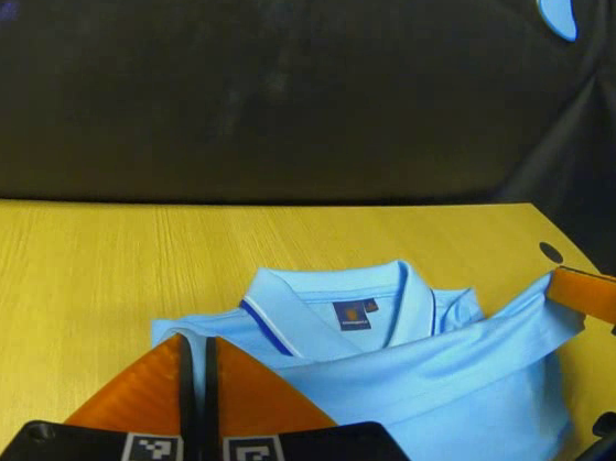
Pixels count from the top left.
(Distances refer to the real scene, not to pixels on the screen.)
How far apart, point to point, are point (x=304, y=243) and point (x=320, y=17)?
20.8 cm
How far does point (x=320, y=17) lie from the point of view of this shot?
21.1 cm
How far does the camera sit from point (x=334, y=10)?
21.2 cm
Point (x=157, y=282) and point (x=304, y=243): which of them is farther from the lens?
point (x=304, y=243)
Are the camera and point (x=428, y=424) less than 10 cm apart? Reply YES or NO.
NO
